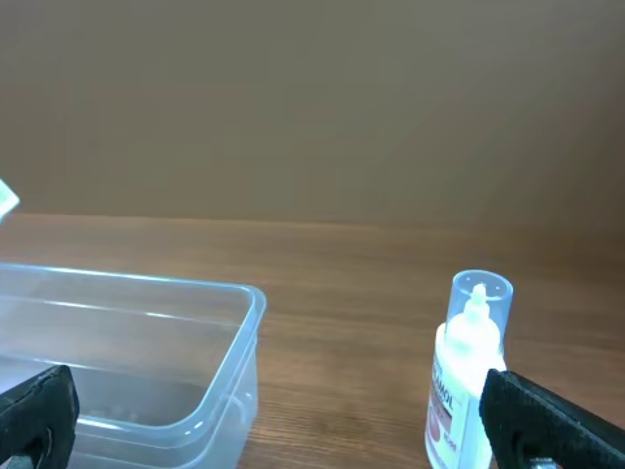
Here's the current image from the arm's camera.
Looking at the gripper, is the bottle off to its left or its right?
Right
What's the forward offset of the bottle from the fingertips along the tool axis? I need it in cm.
11.1 cm
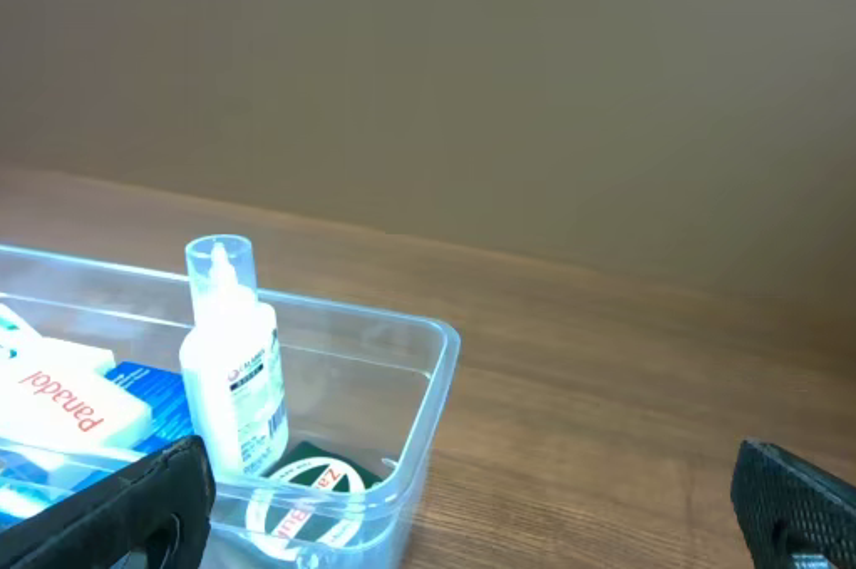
Looking at the gripper, is the bottle off to its left or its right?
Left
What's the forward offset of the box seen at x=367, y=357 from the fingertips along the tool axis? I need it in cm.
19.5 cm
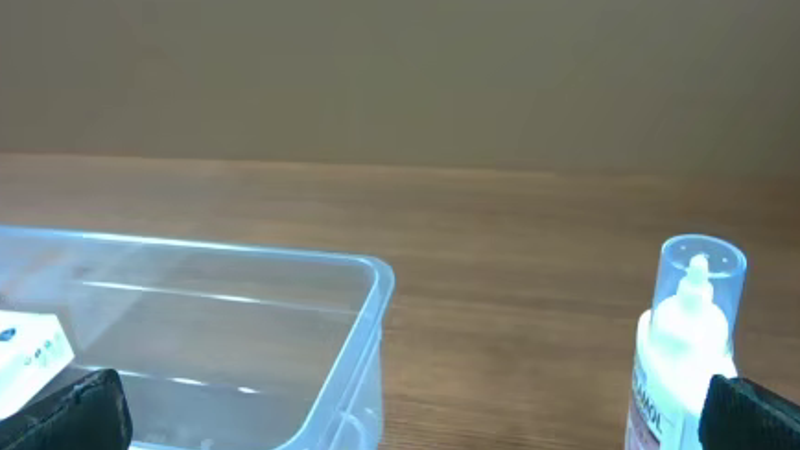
Looking at the gripper, is the bottle off to its left or its right?
Right
What's the forward offset of the box seen at x=235, y=329 from the fingertips along the tool axis? I need it in cm.
20.0 cm
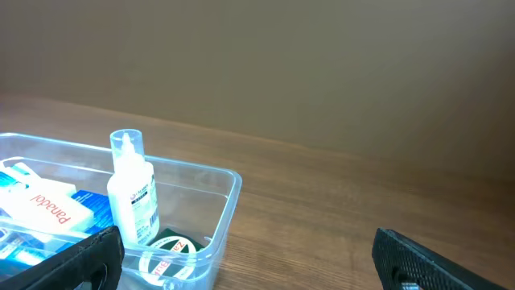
Looking at the gripper, is the bottle off to its left or its right?
Left
What's the forward offset of the bottle from the fingertips along the tool axis? I need it in cm.
15.0 cm
